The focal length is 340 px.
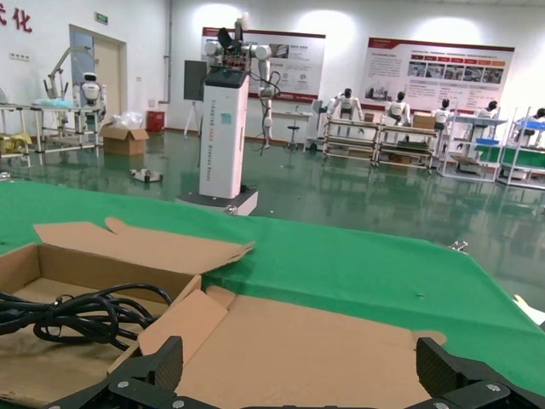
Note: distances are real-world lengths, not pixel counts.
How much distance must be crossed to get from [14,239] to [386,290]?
0.64 metres

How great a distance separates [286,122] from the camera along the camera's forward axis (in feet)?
22.10

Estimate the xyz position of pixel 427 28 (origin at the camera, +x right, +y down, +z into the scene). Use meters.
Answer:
(2.738, -3.192, 5.921)

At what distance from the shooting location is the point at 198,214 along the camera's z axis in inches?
31.01

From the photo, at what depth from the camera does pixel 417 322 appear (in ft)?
1.53

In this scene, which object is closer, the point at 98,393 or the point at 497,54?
the point at 98,393

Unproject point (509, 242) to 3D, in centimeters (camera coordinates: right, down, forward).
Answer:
(222.6, 33.9, 312.4)

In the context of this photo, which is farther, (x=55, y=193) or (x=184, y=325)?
(x=55, y=193)

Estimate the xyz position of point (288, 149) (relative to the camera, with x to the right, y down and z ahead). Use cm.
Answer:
(27.2, -112.1, 657.6)

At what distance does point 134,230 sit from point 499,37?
7.25m

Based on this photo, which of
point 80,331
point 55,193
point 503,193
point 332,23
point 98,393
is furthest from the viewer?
point 332,23

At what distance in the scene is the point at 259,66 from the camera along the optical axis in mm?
2655

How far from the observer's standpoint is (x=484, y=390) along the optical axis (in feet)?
0.33

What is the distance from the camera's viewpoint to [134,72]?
20.594ft

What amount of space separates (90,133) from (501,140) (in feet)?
22.20

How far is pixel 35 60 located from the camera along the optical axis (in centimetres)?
467.2

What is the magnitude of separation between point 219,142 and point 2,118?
358.2cm

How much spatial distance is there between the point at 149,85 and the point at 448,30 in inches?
223.88

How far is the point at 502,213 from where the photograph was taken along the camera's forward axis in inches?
157.21

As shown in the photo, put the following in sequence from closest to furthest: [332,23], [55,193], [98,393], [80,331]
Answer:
[98,393] → [80,331] → [55,193] → [332,23]

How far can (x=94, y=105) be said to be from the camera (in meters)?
5.05

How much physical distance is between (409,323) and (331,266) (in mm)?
174

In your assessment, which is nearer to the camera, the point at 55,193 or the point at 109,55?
the point at 55,193
